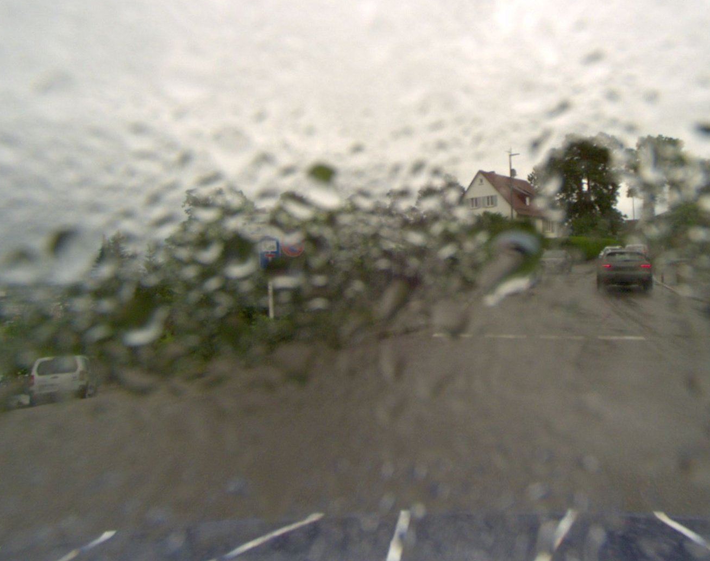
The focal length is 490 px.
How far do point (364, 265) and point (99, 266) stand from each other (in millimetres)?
60979

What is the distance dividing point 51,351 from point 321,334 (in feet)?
74.7

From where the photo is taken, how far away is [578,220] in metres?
71.3

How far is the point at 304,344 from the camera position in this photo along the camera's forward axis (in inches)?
367

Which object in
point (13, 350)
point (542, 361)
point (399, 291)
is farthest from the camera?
point (13, 350)

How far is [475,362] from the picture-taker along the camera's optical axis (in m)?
7.66

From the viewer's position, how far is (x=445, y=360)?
25.7 ft

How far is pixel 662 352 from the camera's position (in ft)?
24.7

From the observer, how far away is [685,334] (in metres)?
9.07

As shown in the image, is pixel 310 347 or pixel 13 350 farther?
pixel 13 350

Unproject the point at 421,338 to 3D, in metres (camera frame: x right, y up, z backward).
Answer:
(1.41, -1.17, -9.99)

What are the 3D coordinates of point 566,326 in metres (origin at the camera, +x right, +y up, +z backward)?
(4.82, -1.03, -10.74)

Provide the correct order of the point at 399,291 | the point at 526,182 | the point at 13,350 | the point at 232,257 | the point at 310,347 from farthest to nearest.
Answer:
1. the point at 526,182
2. the point at 13,350
3. the point at 399,291
4. the point at 232,257
5. the point at 310,347

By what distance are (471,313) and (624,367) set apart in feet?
22.6

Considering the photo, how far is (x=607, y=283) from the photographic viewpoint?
16.5 meters

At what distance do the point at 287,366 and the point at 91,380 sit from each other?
1572 centimetres

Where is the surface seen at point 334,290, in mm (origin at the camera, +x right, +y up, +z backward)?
(-361, -201, -10719)

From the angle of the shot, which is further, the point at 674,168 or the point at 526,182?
the point at 674,168

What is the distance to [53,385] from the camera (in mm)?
19714

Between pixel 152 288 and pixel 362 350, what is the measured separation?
62800 millimetres

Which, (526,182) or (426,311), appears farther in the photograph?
(526,182)

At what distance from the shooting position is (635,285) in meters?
16.0

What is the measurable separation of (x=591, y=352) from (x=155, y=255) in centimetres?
6720
